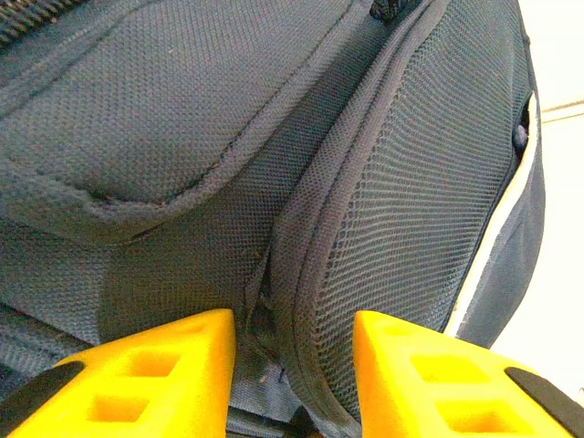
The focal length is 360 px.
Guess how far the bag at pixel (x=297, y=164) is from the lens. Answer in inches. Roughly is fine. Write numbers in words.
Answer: four inches
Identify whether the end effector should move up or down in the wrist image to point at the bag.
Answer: up
